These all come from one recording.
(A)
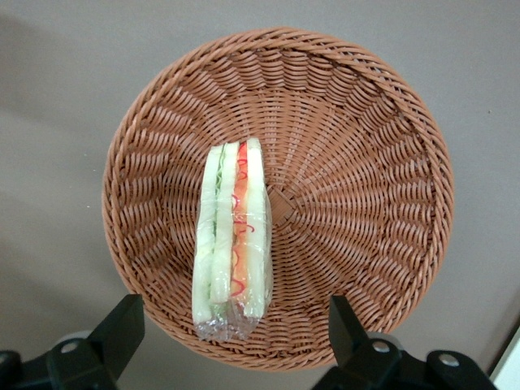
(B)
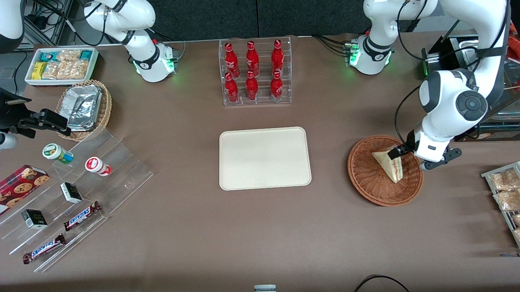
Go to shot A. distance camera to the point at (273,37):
9.4 in
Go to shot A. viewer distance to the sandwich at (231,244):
8.6 in
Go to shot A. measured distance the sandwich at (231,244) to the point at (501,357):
13.1 in
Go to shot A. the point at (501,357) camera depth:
13.3 in
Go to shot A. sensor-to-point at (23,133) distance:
12.2 in
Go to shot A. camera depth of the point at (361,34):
11.3 in
